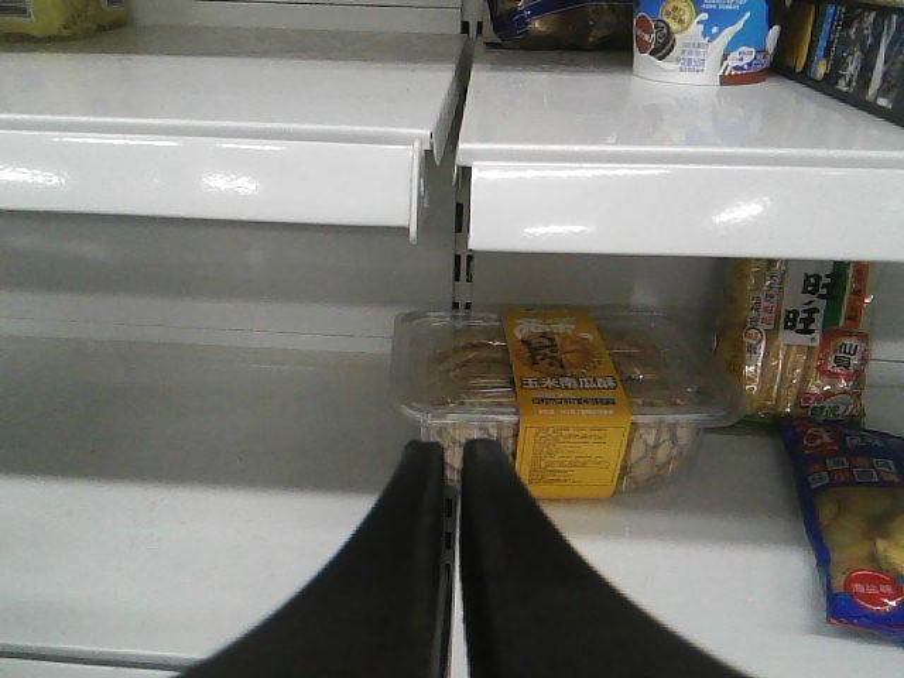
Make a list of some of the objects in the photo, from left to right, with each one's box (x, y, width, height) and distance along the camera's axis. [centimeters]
clear plastic food container: [391, 308, 349, 184]; 49.9 cm
yellow snack bag: [716, 258, 153, 166]; 56.1 cm
blue snack bag: [783, 418, 121, 226]; 48.0 cm

